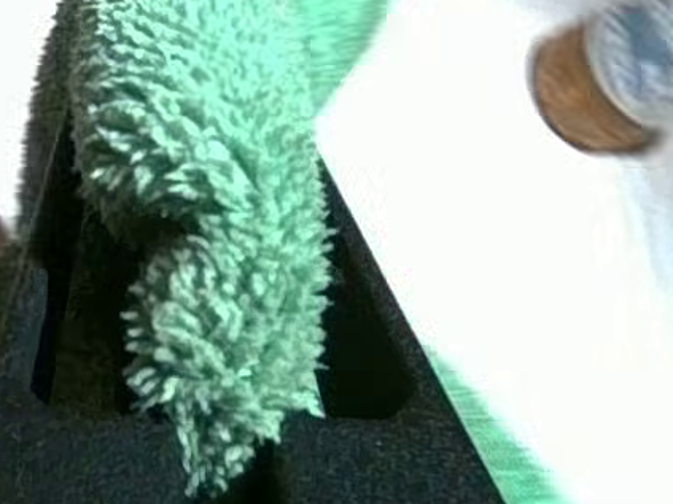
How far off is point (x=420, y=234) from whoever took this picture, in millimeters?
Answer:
489
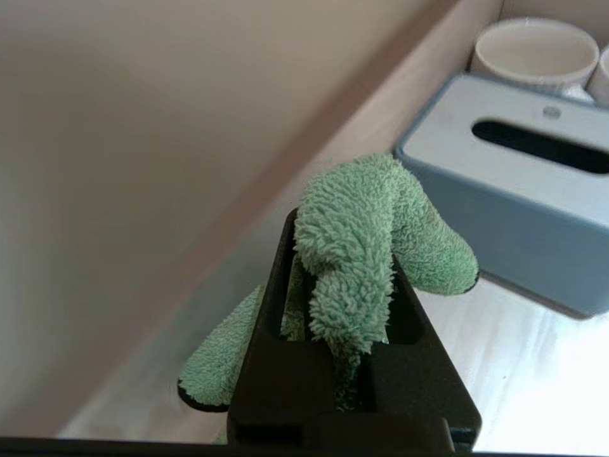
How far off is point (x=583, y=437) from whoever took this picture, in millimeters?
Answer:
245
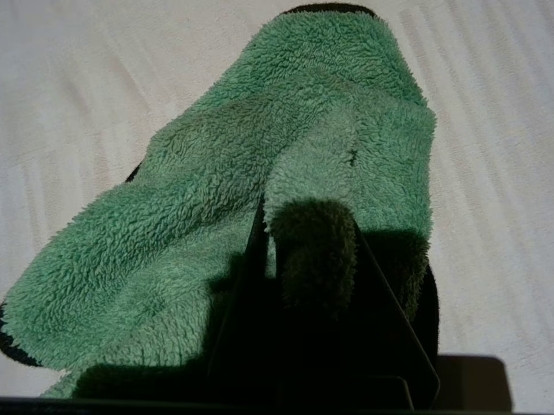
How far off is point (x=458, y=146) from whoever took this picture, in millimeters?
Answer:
128
